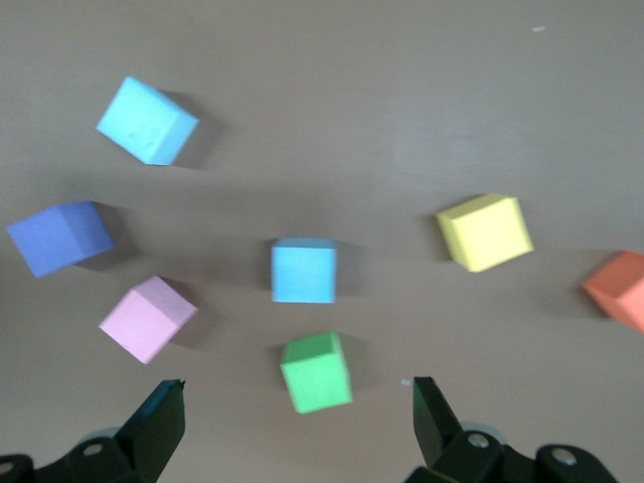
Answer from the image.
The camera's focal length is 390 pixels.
The fingertips lie closer to one of the orange cube and the light blue block @ x=303, y=272: the light blue block.
The green block @ x=317, y=371 lies roughly 272 millimetres from the fingertips.
The gap from the gripper tips to the pink block @ x=148, y=318 is around 307 millimetres.
